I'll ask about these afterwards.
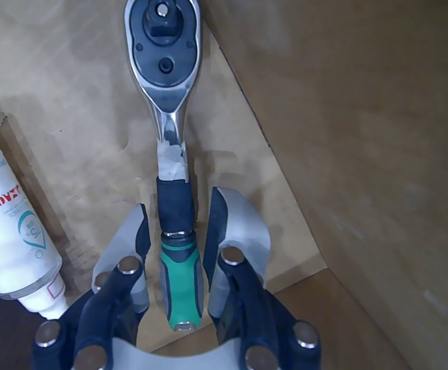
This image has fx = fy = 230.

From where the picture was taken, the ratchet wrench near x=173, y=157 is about 11.2 cm away.
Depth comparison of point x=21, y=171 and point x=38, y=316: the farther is point x=38, y=316.
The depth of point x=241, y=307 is 7.0 cm.
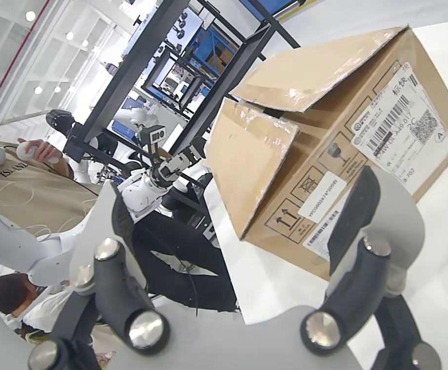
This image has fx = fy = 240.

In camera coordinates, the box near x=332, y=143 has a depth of 21.0 cm.
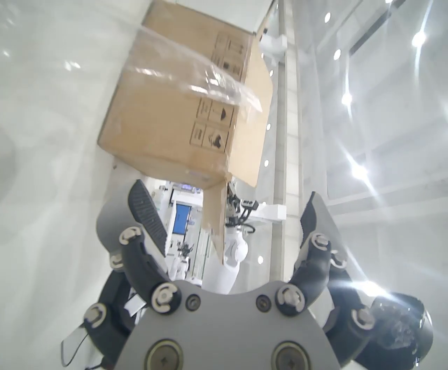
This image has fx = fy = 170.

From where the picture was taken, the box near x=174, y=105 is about 22.1 cm away.
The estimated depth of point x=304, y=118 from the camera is 777.0 cm.
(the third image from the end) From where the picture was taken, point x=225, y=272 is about 8.1 cm away.
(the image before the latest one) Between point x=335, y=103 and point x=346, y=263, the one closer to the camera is point x=346, y=263.
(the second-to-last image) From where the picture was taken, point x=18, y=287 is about 115.5 cm away.
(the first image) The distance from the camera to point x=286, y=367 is 6.1 cm.
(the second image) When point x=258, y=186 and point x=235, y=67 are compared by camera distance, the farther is point x=235, y=67.
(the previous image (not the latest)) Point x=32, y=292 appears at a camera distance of 117.9 cm.
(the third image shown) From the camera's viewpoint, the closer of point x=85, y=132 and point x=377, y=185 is point x=85, y=132.
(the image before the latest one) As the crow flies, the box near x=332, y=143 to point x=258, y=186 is 8.1 cm.
